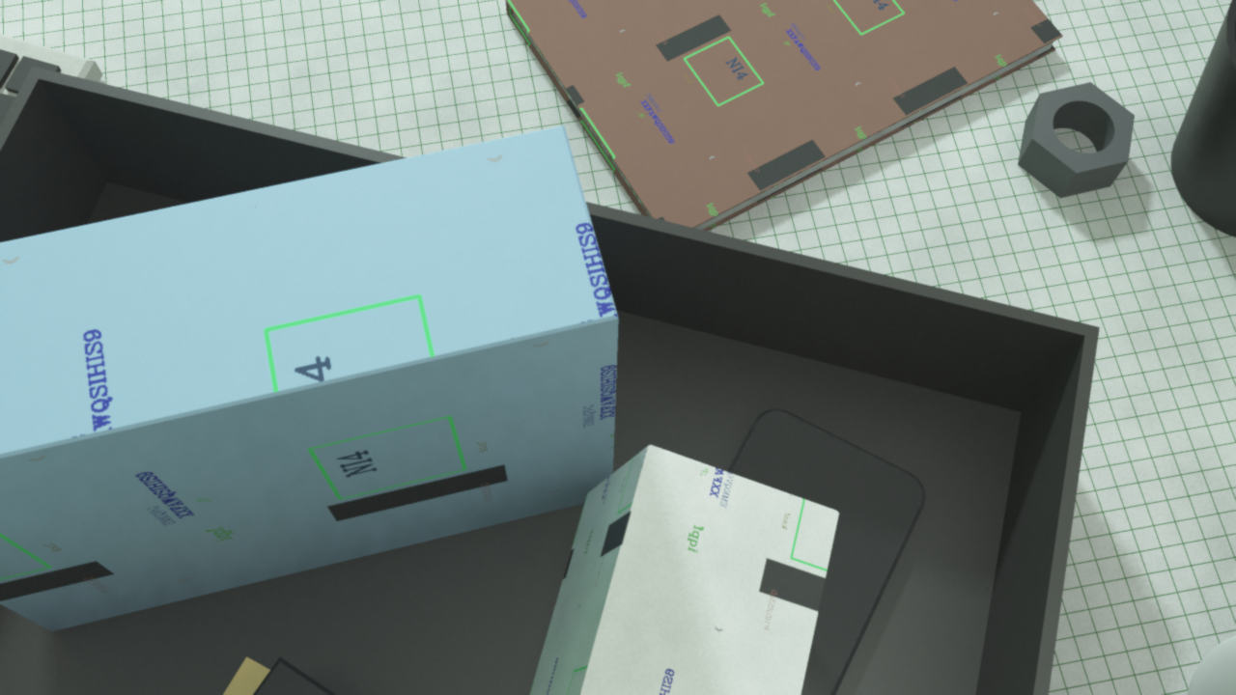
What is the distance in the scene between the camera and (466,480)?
431 mm

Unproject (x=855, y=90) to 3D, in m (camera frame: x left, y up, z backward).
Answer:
(-0.098, 0.106, -0.552)

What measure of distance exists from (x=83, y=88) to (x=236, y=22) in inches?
4.57

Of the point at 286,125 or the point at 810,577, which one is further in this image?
the point at 286,125

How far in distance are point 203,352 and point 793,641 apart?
0.611ft

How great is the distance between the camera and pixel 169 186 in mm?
526

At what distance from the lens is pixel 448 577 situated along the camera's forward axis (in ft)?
1.564

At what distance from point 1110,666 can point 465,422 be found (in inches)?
9.89

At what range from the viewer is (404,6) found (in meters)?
0.578

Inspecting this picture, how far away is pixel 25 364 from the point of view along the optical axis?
1.103 ft

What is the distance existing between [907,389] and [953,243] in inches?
2.71

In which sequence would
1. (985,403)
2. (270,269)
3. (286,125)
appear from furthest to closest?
(286,125) → (985,403) → (270,269)

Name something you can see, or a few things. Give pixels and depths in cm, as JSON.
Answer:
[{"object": "box", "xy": [299, 377], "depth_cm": 33.6}]

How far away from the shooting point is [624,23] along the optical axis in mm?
564

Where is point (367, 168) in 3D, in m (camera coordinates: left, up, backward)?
(0.068, 0.048, -0.360)

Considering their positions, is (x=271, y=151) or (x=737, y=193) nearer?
(x=271, y=151)

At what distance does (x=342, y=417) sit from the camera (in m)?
0.358

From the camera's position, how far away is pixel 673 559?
0.390 meters
